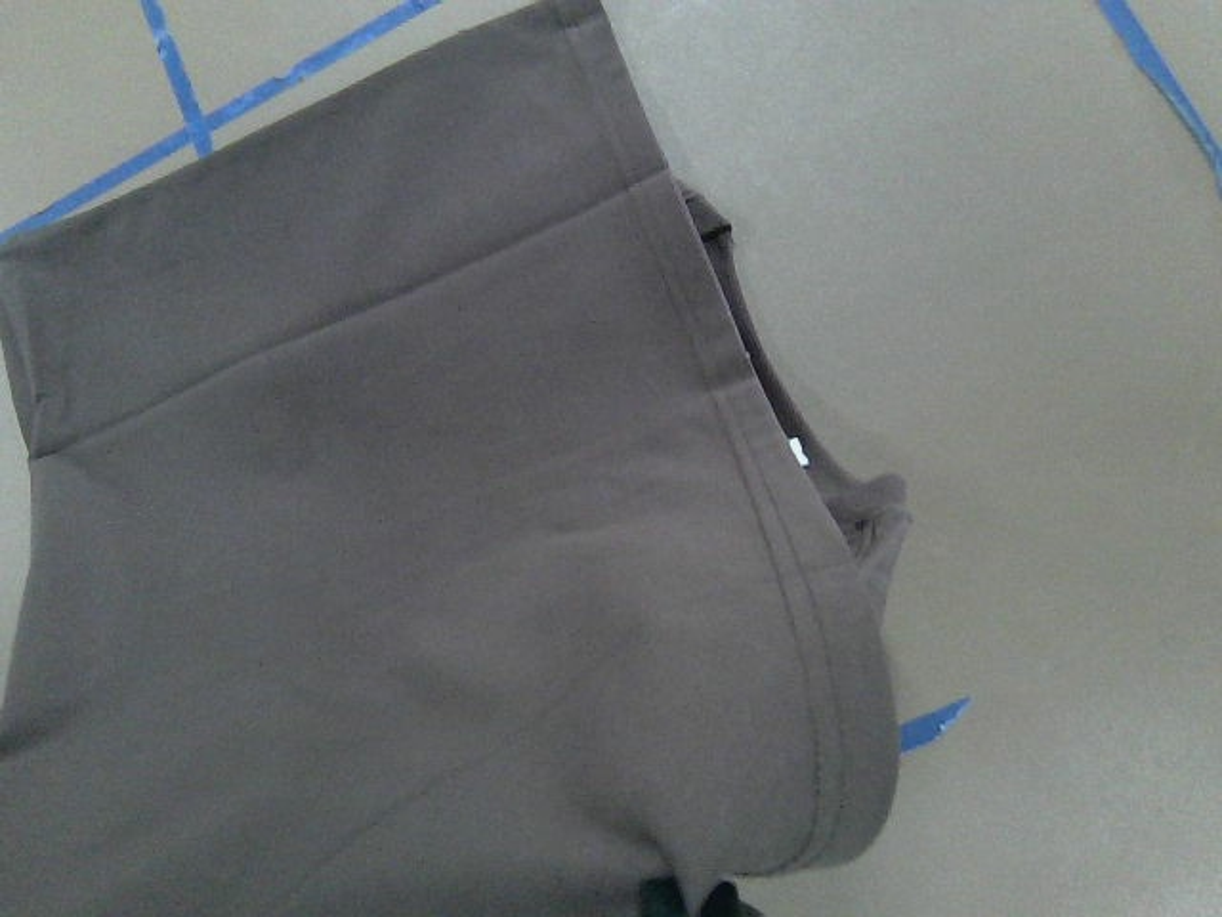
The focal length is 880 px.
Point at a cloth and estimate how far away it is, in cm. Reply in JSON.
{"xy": [447, 593], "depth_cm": 37.1}
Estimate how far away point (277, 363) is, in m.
0.41
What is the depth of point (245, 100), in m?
0.45
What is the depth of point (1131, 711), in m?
0.33
